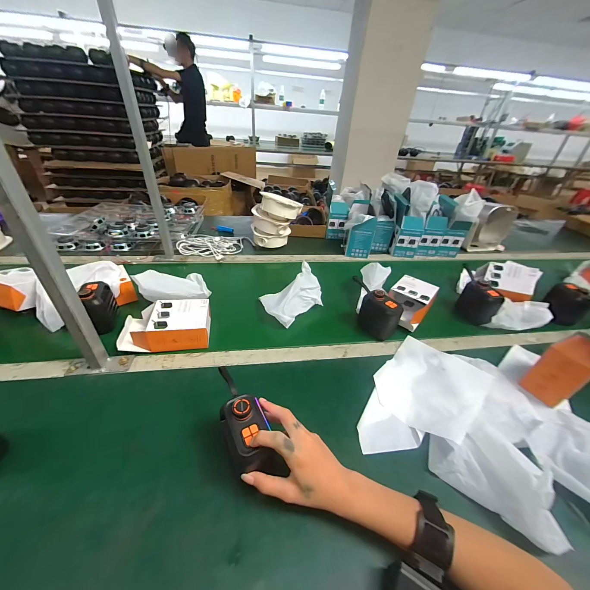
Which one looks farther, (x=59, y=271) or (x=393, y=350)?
(x=393, y=350)

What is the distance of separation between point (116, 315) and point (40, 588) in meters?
0.47

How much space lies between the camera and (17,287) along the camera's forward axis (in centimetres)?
56.2

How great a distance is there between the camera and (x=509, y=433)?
1.350ft

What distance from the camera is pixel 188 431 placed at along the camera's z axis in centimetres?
39.0

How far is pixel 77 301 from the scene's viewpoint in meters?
0.41

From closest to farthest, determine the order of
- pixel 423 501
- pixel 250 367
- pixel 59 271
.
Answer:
pixel 423 501, pixel 59 271, pixel 250 367

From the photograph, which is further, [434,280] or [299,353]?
[434,280]

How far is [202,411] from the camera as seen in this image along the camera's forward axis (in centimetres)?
41.3

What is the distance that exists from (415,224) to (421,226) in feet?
0.07

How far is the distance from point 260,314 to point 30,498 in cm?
47.3

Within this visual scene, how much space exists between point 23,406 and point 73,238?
27.47 inches

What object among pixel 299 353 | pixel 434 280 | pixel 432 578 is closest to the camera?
pixel 432 578

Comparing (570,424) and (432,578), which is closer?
(432,578)

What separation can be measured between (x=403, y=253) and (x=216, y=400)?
0.84 m

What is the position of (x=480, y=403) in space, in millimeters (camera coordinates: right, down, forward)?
(333, 194, 448)

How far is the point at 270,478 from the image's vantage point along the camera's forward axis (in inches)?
11.89

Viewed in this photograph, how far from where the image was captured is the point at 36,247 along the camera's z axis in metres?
0.34

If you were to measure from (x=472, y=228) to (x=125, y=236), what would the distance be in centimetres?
128.4

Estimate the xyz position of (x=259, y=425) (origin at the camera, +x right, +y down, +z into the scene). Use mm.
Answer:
(-45, 169, 323)

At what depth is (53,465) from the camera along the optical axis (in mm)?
347

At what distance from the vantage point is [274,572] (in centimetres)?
28.0

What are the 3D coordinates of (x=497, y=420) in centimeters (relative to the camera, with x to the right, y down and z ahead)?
(34.7, 21.4, 42.8)
